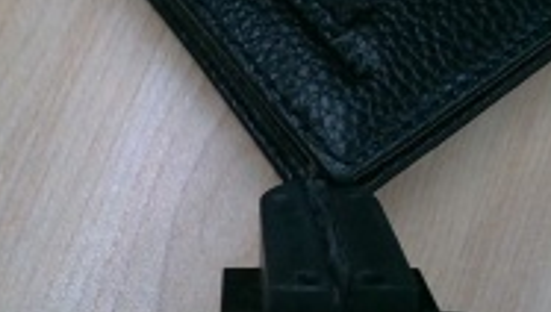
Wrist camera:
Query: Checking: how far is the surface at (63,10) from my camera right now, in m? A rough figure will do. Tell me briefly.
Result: Looking through the camera, the surface at (63,10) is about 0.13 metres away.
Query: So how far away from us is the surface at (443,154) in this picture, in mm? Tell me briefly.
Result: From the lens, the surface at (443,154) is about 131 millimetres away.
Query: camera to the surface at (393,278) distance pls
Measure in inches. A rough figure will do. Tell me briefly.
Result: The distance from the camera to the surface at (393,278) is 3 inches.
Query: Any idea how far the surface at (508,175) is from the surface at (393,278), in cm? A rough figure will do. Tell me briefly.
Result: Measured in 3D, the distance from the surface at (508,175) to the surface at (393,278) is 6 centimetres.
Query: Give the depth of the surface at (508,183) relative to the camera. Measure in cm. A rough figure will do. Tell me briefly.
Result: Along the camera's viewing axis, the surface at (508,183) is 13 centimetres out.
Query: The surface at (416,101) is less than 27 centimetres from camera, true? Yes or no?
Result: Yes
